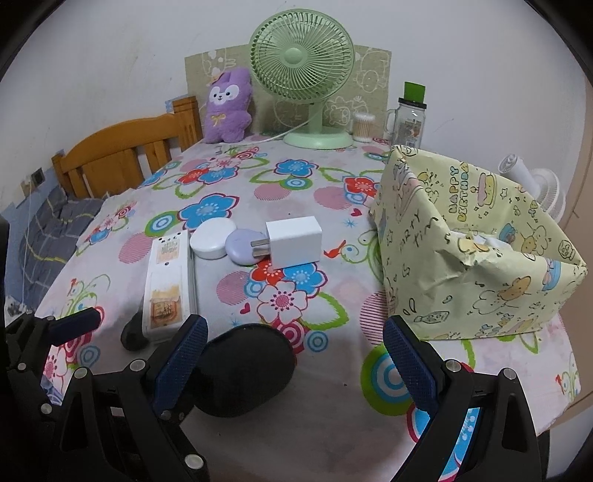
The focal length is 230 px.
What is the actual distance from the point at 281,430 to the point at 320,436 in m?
0.024

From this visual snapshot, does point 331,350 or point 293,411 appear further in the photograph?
point 331,350

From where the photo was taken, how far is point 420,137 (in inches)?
17.27

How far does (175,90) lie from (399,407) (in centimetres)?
85.8

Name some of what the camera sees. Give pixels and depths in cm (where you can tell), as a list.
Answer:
- white round case [212, 243]: 21.2 cm
- black oval case [245, 371]: 12.0 cm
- white plug charger [295, 241]: 19.2 cm
- green fan [302, 71]: 32.3 cm
- glass jar [408, 115]
- yellow paper-wrapped box [478, 241]

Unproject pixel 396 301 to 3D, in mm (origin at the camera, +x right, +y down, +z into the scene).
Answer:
(68, 32, 140)

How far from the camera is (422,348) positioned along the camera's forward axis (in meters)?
0.078

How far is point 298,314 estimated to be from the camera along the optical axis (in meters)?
0.174

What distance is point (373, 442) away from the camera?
0.327ft

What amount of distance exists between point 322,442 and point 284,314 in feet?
0.330

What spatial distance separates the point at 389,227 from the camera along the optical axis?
17.7 centimetres

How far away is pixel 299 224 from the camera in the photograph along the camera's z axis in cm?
19.7

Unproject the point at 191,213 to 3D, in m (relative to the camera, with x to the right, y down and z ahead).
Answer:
(-0.140, -0.055, 0.283)

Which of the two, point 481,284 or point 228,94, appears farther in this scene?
point 228,94

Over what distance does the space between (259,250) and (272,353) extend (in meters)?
0.103

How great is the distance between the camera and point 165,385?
0.064m

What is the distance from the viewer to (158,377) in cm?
6.2

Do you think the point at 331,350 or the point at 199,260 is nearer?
the point at 331,350
